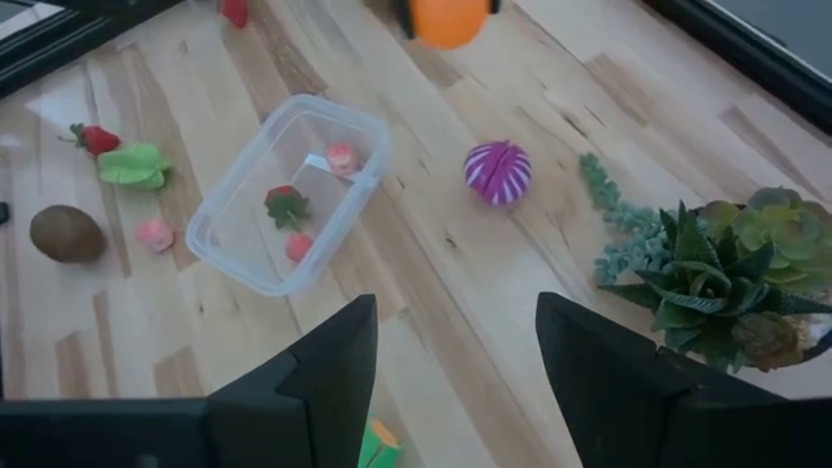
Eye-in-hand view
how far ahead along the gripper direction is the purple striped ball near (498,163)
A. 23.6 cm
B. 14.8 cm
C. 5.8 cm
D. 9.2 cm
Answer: A. 23.6 cm
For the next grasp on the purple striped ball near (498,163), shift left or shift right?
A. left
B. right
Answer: B. right
